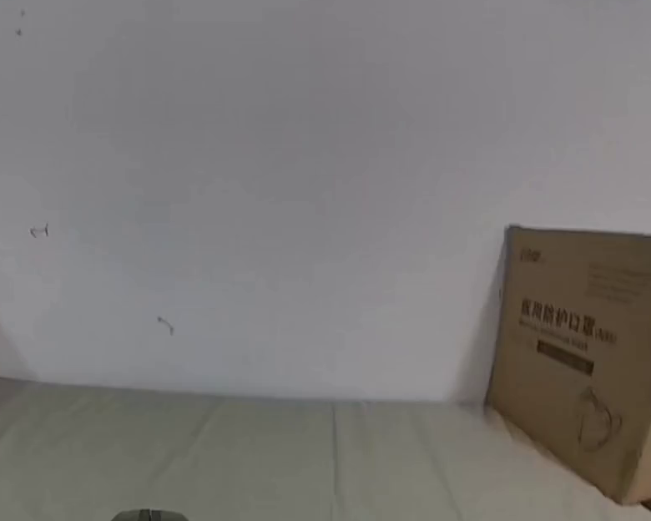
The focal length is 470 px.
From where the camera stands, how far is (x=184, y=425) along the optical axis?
0.91 meters

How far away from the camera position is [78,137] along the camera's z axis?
1.03 metres

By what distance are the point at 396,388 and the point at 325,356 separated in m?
0.23

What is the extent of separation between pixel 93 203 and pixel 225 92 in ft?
1.42

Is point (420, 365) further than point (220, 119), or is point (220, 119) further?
point (420, 365)

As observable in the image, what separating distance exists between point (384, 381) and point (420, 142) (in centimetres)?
63.6

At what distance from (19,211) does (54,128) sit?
0.770 ft

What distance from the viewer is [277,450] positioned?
0.86m

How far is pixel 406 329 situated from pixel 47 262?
3.138 feet

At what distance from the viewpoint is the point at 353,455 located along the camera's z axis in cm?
88.6

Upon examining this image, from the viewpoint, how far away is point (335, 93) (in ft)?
3.90

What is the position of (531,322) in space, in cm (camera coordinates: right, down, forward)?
(55.3, 14.5, 120.7)

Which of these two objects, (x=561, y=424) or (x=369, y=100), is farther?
(x=369, y=100)

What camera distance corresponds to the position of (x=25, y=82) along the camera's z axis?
0.99 m

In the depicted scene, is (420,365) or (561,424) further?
(420,365)

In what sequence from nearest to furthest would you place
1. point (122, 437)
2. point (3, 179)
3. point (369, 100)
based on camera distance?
1. point (122, 437)
2. point (3, 179)
3. point (369, 100)

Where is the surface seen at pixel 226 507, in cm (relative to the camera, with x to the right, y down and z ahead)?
(-12.8, 36.9, 63.7)

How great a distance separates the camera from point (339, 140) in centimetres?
119.8

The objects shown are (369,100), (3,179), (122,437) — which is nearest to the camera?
(122,437)

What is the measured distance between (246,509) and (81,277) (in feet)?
2.39

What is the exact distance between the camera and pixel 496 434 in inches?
43.08

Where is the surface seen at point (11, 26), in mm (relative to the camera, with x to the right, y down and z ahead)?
(-761, -660, 963)

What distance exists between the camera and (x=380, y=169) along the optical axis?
1.23 meters
